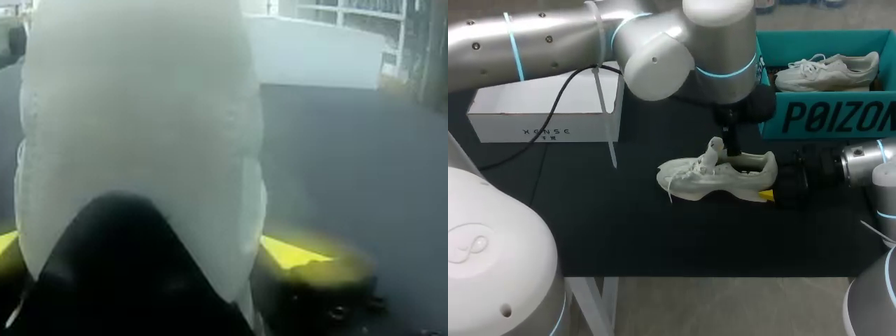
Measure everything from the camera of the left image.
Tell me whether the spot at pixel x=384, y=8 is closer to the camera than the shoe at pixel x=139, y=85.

no

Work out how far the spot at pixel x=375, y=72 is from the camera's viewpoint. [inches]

approx. 21.5 inches

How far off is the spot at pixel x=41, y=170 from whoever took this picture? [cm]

approx. 6.6 centimeters

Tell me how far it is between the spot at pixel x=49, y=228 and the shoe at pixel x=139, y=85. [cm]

approx. 3.9 centimeters

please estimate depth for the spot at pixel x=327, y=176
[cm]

approx. 23.7 centimeters

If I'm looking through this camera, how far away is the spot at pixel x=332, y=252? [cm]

approx. 16.4 centimeters

